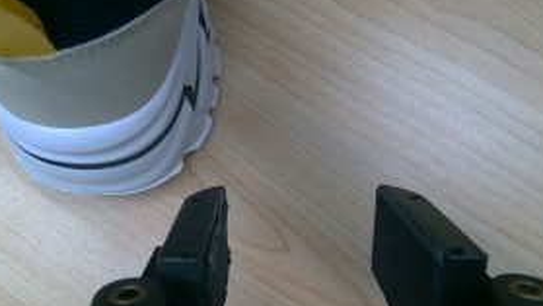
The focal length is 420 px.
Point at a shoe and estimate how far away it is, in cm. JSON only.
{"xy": [102, 106], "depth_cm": 12.2}
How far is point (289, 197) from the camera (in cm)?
17.2
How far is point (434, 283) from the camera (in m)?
0.073
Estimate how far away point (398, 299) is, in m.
0.089
